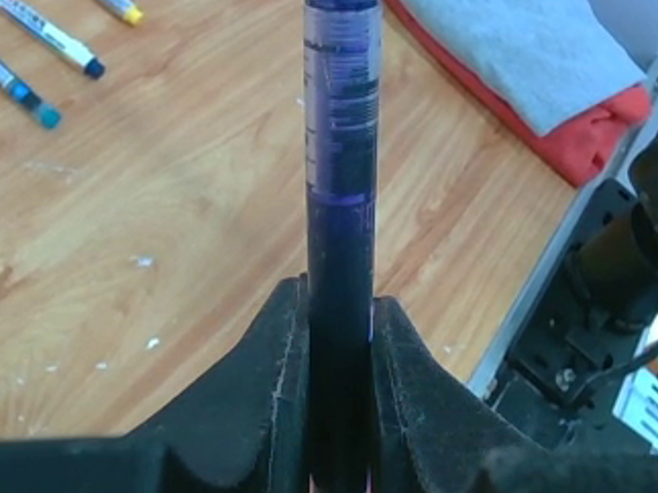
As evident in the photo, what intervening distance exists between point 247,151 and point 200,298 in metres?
0.101

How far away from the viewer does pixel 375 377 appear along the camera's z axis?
105 millimetres

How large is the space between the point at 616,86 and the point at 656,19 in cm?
16.2

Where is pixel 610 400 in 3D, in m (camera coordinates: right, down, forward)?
(0.167, 0.091, 0.473)

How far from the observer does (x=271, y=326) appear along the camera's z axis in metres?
0.121

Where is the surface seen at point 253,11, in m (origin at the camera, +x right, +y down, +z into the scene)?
(-0.050, -0.155, 0.519)

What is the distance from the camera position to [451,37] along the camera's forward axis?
0.554 meters

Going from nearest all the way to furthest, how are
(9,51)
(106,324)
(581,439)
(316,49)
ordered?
(316,49)
(106,324)
(9,51)
(581,439)

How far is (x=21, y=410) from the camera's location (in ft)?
1.099

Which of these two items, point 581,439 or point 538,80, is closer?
point 581,439

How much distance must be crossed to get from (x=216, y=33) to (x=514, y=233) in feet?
0.750

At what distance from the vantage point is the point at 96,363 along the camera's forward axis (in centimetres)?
35.8

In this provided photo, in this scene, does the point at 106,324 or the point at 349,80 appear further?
the point at 106,324

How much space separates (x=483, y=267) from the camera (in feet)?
1.604

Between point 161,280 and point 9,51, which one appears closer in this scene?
point 161,280

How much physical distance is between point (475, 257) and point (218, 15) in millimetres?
223

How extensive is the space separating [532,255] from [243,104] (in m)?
0.208

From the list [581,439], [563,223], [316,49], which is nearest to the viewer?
[316,49]

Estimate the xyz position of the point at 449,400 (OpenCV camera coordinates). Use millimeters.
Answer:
(14, 18, 93)

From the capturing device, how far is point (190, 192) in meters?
0.425

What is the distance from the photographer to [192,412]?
90mm

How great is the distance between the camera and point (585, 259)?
49.5 cm

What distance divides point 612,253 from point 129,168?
0.284 m
